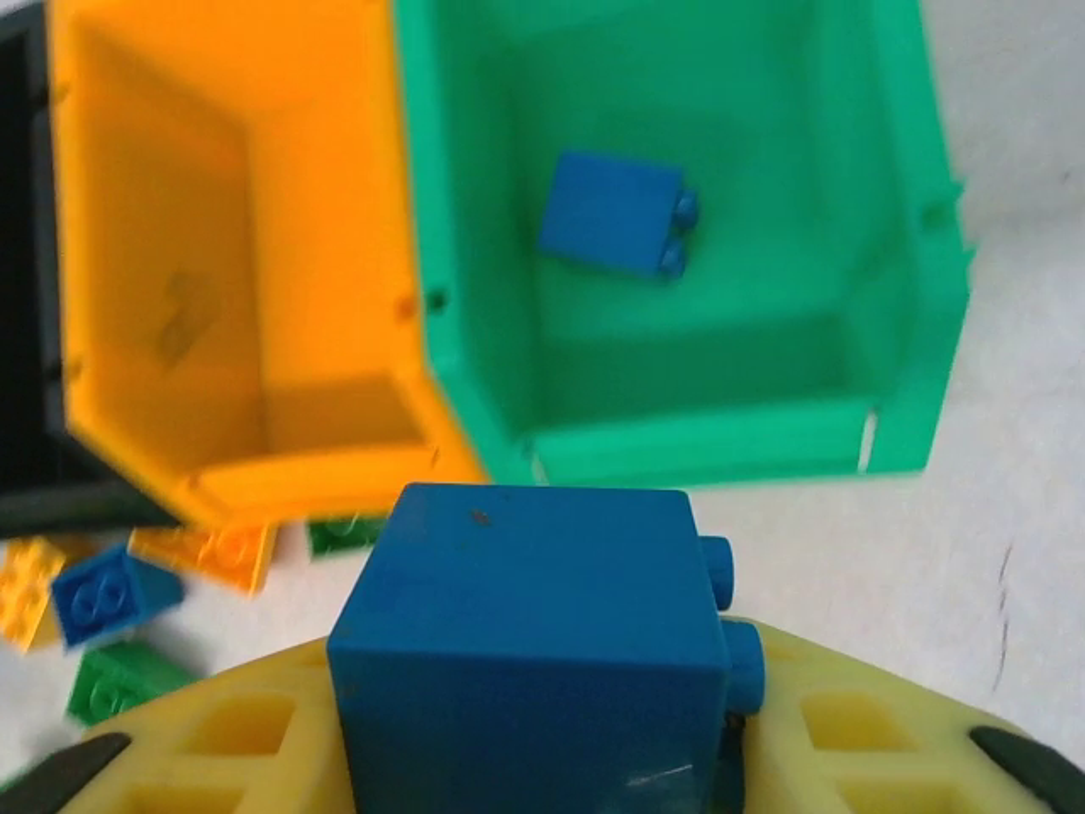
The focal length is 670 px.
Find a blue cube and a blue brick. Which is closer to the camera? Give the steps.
Blue cube: pixel (533, 657), depth ≈ 6.0 cm
Blue brick: pixel (114, 592), depth ≈ 27.8 cm
Comparison: 6.0 < 27.8
Closer: blue cube
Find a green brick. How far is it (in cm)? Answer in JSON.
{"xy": [122, 677], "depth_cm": 27.0}
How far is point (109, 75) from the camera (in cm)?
22.1
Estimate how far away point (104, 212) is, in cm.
21.3
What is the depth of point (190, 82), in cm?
25.0
